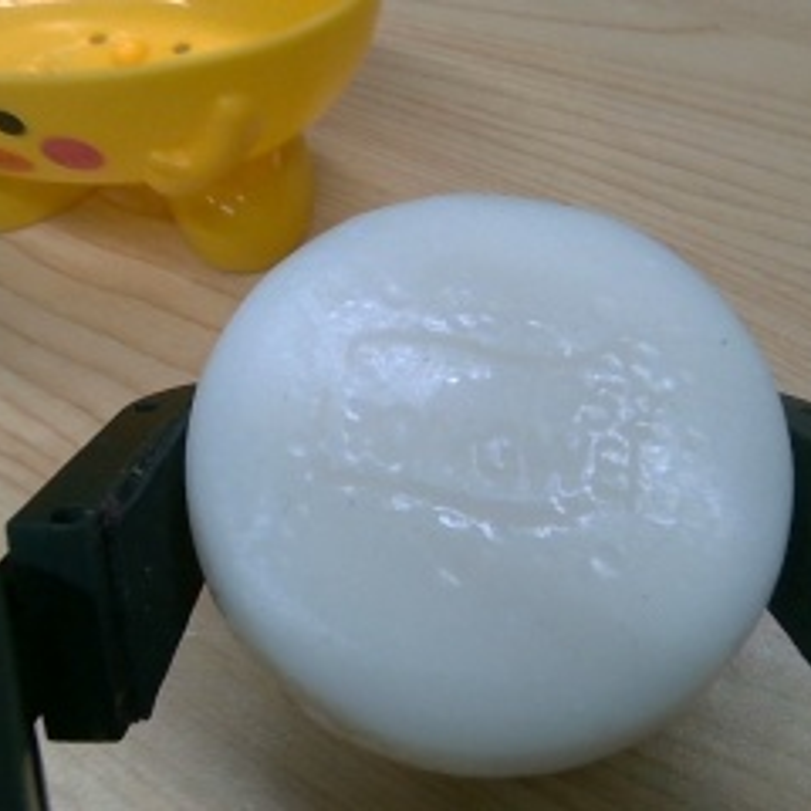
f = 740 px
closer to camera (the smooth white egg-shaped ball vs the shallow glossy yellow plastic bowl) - the smooth white egg-shaped ball
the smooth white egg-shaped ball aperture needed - 60 mm
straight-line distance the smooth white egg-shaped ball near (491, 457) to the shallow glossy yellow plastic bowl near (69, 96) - 88 mm
